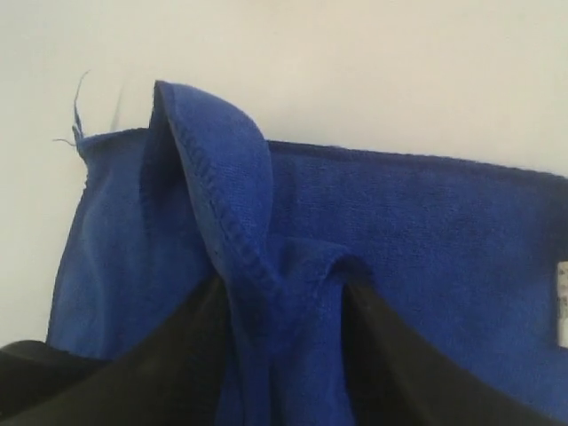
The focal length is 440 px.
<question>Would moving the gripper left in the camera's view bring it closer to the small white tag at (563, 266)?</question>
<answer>No.</answer>
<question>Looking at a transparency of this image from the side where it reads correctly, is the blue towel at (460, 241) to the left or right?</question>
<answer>Right.</answer>
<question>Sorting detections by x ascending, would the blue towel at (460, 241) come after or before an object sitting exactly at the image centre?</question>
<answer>After.</answer>
